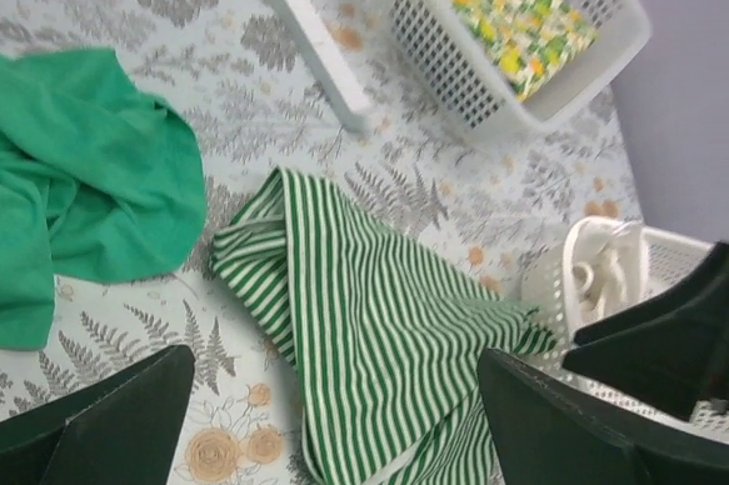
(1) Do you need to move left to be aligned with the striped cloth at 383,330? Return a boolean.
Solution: false
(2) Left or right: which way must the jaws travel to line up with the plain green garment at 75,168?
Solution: left
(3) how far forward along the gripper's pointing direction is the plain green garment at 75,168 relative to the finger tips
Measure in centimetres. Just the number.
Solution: 19.4
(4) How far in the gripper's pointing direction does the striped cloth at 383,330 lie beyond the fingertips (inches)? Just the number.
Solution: 6.5
